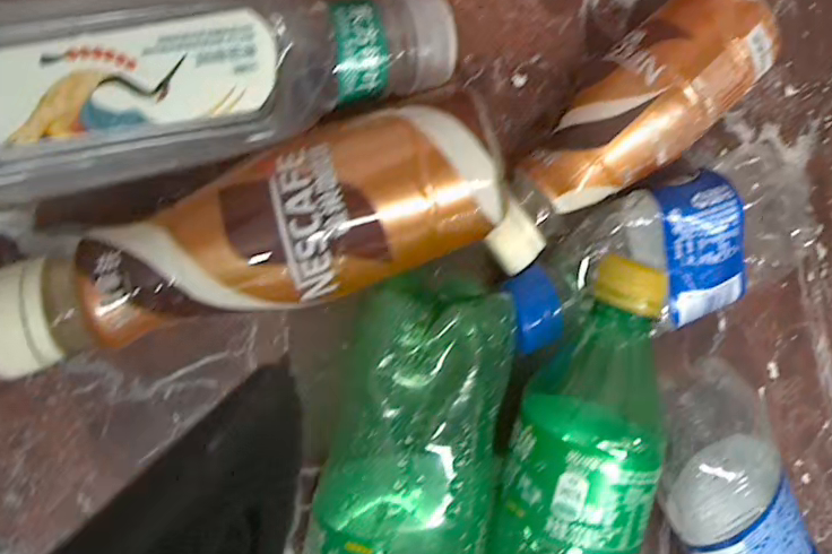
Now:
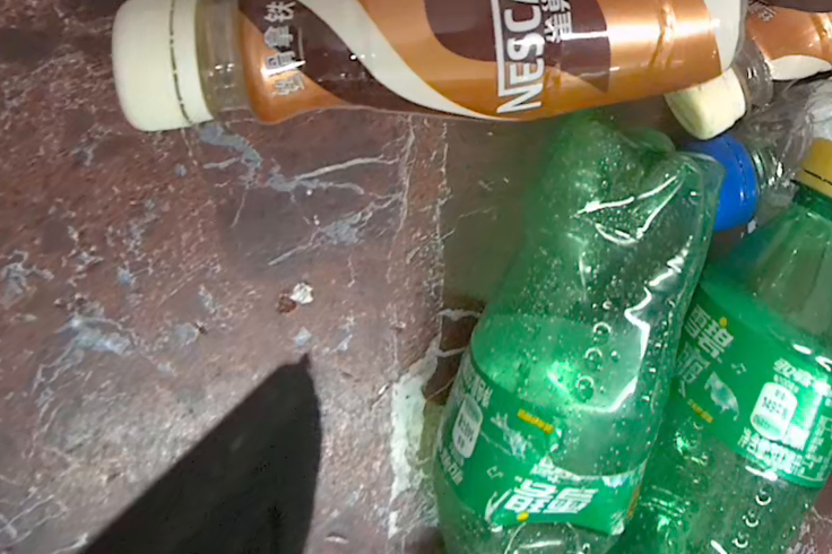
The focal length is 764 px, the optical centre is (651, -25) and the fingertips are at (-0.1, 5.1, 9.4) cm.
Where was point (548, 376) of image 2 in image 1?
[366, 509]
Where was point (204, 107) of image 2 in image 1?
[54, 350]
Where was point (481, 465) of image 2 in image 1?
out of view
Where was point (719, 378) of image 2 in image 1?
[528, 477]
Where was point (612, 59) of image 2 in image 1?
[388, 237]
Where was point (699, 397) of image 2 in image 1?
[514, 497]
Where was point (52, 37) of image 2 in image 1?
out of view
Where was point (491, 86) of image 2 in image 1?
[290, 282]
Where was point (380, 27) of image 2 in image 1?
[192, 256]
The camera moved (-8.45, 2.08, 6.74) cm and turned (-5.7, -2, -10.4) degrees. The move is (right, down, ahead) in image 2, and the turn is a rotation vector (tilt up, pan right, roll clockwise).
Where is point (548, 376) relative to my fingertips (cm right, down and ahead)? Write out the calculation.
Match in image 1: (366, 509)
Lens distortion: small
Corrected for the turn = (366, 509) rotated by (5.7, 2, 10.4) degrees = (333, 345)
Parallax in x = 333 - 548 = -215 px
Pixels from centre = 333 - 651 = -318 px
Depth = (focal length * move right - pixels from centre * move ahead) / parallax = (764 * (-8.45) - (-318) * 6.74) / (-215) = (-6455.8 - (-2143.32)) / (-215) = -4312.48 / (-215) = 20.1 cm
Right of the camera ~ -2.7 cm
Down from the camera ~ 9.9 cm
Offset = (right, down, depth) - fingertips = (-2.7, 9.9, 20.1) - (-0.1, 5.1, 9.4) = (-2.6, 4.8, 10.7) cm
Is that point where the fingertips would close? no
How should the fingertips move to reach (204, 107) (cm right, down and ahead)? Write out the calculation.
Match in image 1: (54, 350)
Lens distortion: small
Corrected for the turn = (54, 350) rotated by (5.7, 2, 10.4) degrees = (68, 149)
Parallax in x = 68 - 204 = -136 px
Pixels from centre = 68 - 651 = -583 px
Depth = (focal length * move right - pixels from centre * move ahead) / parallax = (764 * (-8.45) - (-583) * 6.74) / (-136) = (-6455.8 - (-3929.42)) / (-136) = -2526.38 / (-136) = 18.6 cm
Right of the camera ~ -10.9 cm
Down from the camera ~ 3.0 cm
Offset = (right, down, depth) - fingertips = (-10.9, 3.0, 18.6) - (-0.1, 5.1, 9.4) = (-10.8, -2.1, 9.2) cm
Is that point where the fingertips would close? no
